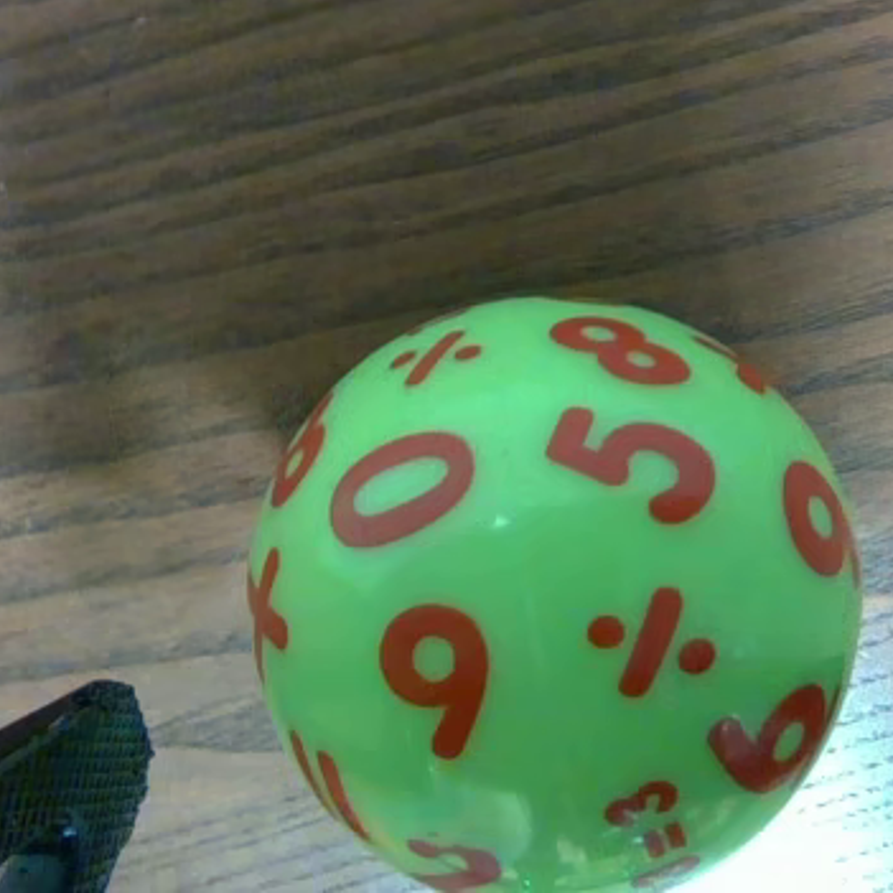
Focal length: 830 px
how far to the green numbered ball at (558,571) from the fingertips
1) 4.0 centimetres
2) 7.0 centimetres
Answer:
1
